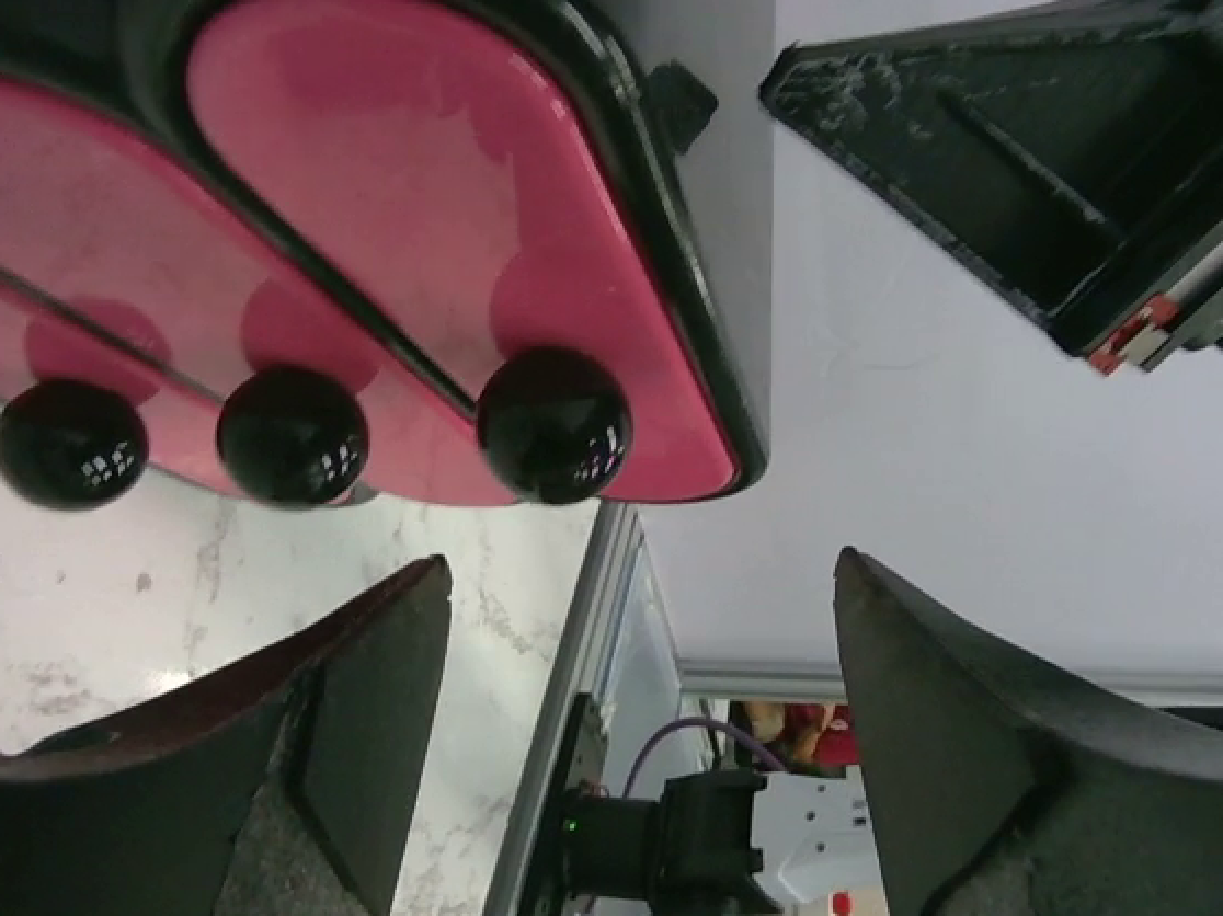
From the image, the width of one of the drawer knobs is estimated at 30 mm.
